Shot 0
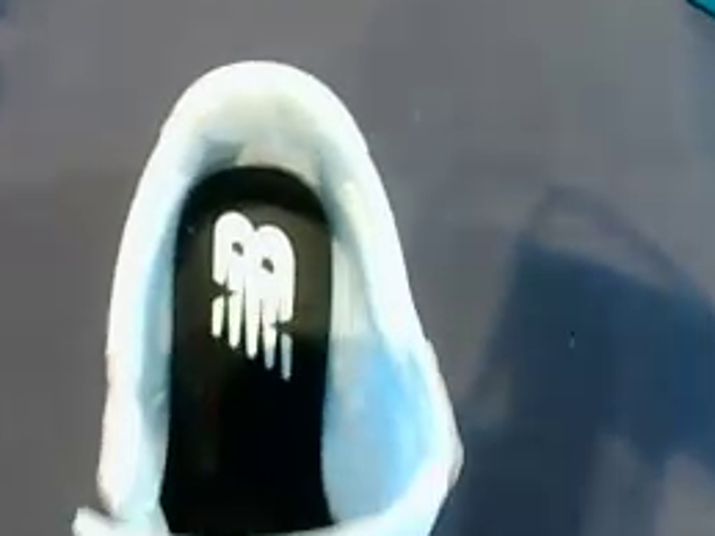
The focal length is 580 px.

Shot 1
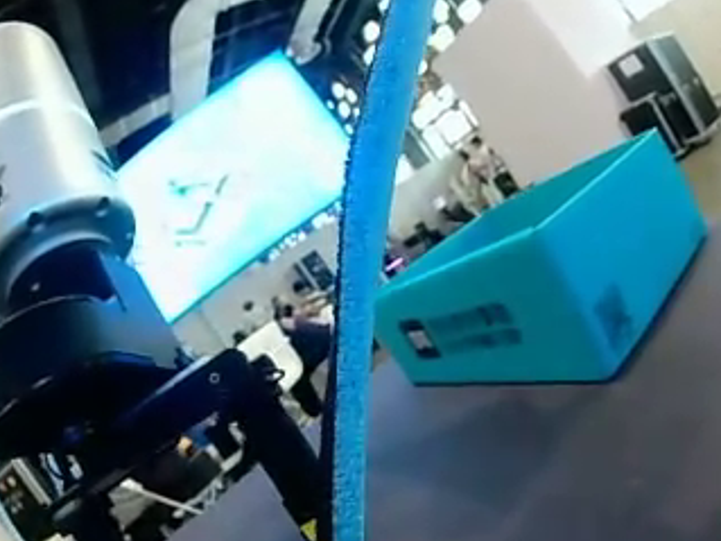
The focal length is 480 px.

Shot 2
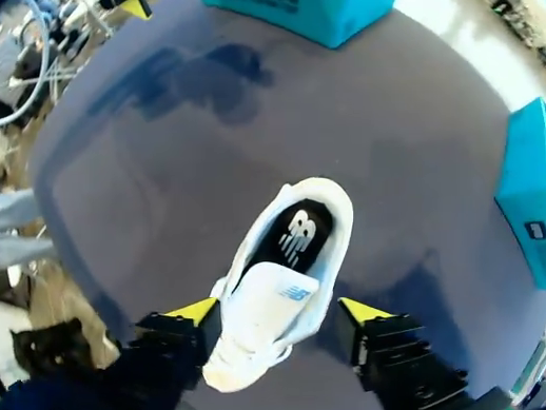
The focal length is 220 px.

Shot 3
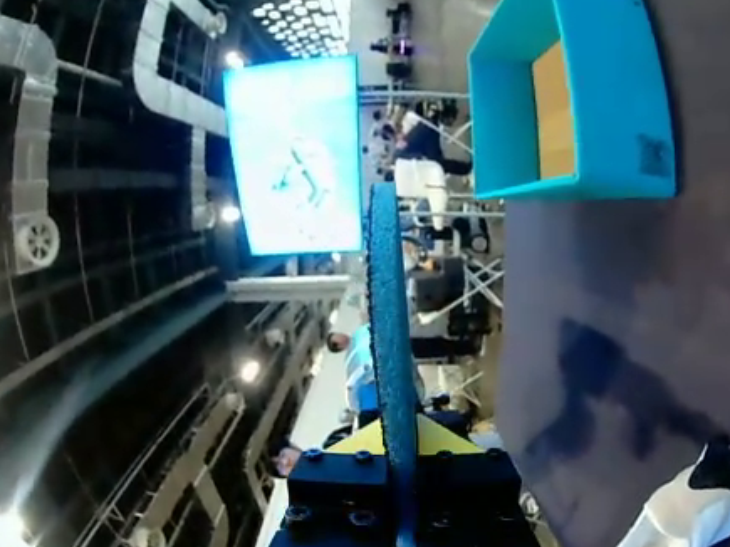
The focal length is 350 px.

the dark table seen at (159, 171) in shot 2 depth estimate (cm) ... 29.8
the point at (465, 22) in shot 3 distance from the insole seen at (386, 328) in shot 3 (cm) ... 433.4
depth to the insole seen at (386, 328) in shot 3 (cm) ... 8.1
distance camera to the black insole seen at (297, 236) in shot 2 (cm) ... 23.1
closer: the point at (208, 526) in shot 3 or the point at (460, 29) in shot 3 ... point at (460, 29) in shot 3
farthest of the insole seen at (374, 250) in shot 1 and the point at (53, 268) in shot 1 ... point at (53, 268) in shot 1
